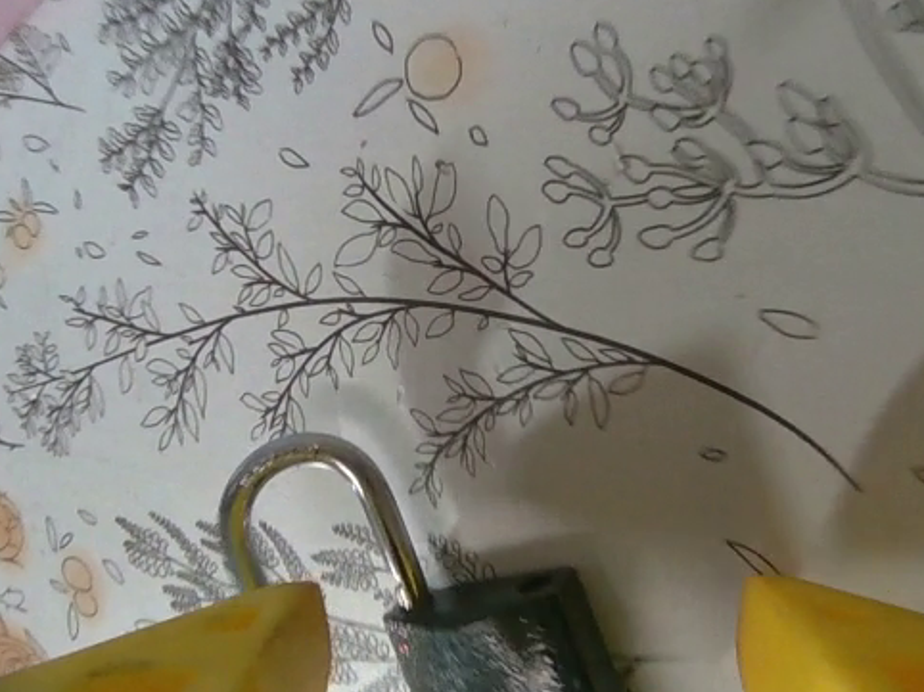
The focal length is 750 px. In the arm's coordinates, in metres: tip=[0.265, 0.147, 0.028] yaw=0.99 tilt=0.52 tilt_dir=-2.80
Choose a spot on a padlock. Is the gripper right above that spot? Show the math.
Padlock: at (512, 681)
Where the gripper would land: (570, 574)
Error right in the image ≈ -0.007 m
Error up in the image ≈ -0.015 m
Image right, in the arm's axes = (cos(yaw), sin(yaw)) = (cos(0.99), sin(0.99)) = (0.549, 0.836)
Image up, in the arm's axes = (-sin(yaw), cos(yaw)) = (-0.836, 0.549)
Move = error right · image right + error up · image up = -0.007 · (0.549, 0.836) + (-0.015) · (-0.836, 0.549) = (0.009, -0.014) m
New position = tip + move = (0.265, 0.147) + (0.009, -0.014) = (0.274, 0.133) m
Distance to move = √(0.009² + (-0.014)²) = 0.017 m
Lined up (within 0.02 m)? 0.017 < 0.02, so yes
